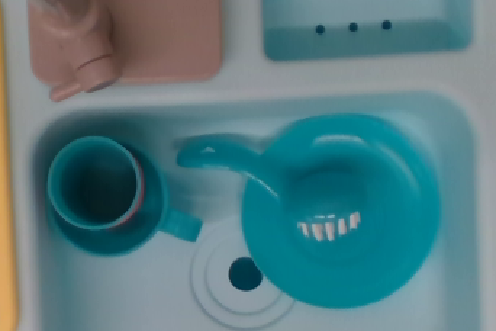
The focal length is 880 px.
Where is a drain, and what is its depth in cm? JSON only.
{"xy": [232, 289], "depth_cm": 46.8}
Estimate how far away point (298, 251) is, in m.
0.451
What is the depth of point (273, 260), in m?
0.454
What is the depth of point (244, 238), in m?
0.466
